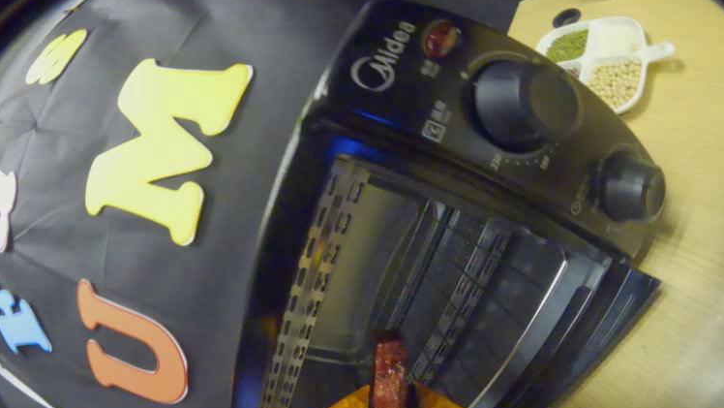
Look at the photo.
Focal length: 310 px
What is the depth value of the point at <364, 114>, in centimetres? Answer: Its depth is about 8.7 cm.
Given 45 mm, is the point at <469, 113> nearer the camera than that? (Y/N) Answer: N.
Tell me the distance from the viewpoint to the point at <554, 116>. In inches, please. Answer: Approximately 3.3 in.
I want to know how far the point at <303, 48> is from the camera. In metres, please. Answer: Its depth is about 0.485 m.
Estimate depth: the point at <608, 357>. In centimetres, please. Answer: It's about 11.7 cm away.
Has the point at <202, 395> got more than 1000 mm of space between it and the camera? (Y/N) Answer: N.
